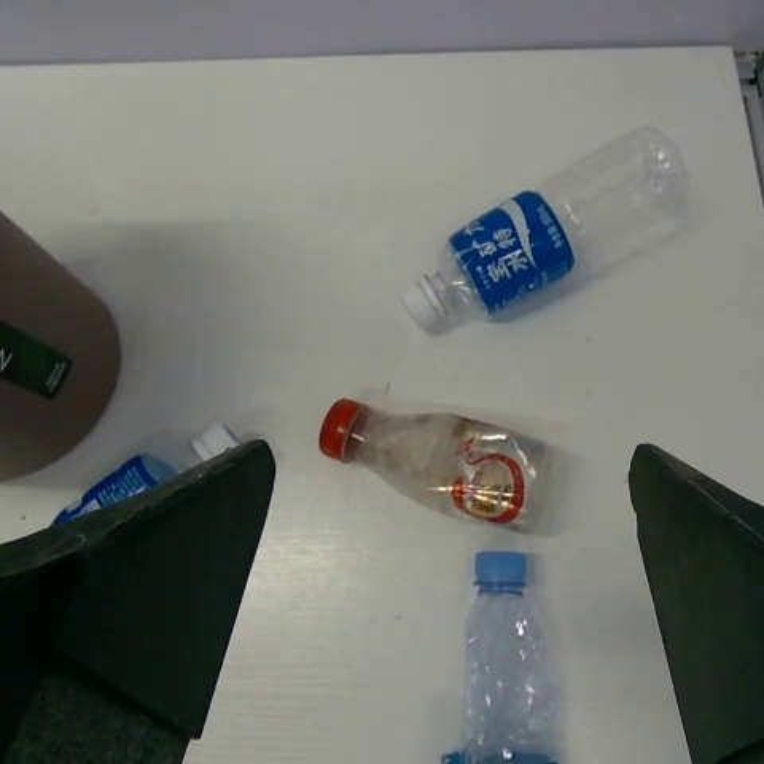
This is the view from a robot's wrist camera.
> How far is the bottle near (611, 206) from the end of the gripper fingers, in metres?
approximately 0.382 m
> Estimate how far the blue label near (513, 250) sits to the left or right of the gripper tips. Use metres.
right: 0.030 m
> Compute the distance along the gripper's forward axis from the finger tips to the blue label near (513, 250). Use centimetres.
approximately 24.3 cm
